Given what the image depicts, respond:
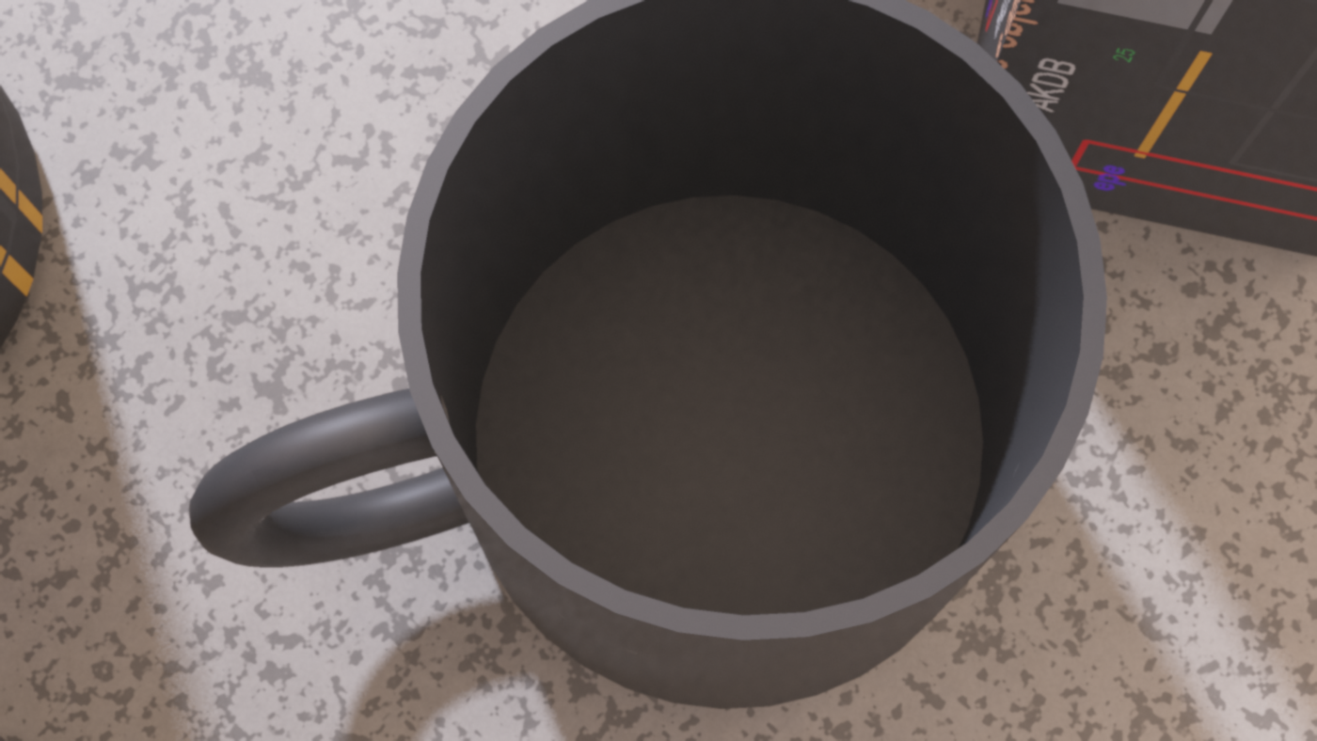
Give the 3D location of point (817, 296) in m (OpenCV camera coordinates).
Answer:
(0.027, -0.013, 0.328)

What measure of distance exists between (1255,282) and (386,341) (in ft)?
0.50

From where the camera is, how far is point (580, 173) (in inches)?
11.91

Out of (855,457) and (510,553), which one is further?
(855,457)

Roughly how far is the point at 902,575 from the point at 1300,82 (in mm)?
100

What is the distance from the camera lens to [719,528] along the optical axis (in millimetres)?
317

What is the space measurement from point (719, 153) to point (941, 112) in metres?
0.05

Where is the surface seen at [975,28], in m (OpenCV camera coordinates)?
(0.057, -0.062, 0.346)

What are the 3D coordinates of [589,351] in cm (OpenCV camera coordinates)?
(-1.2, -0.3, 32.5)

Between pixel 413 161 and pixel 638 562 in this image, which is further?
pixel 413 161

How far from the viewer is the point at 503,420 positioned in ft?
1.06

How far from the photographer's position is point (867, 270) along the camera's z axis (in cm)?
32.9

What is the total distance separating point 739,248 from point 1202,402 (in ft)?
0.27

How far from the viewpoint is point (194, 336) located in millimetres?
330

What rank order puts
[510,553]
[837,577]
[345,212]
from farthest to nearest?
1. [345,212]
2. [837,577]
3. [510,553]

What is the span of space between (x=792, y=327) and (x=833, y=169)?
3.0cm

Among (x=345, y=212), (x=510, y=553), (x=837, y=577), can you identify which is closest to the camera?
(x=510, y=553)

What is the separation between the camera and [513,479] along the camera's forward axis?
0.32m

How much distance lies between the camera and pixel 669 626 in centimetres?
23.4

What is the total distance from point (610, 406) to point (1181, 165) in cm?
10.2

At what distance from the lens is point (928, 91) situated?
0.27 m

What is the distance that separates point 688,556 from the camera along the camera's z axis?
0.32m

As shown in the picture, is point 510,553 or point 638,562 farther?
point 638,562
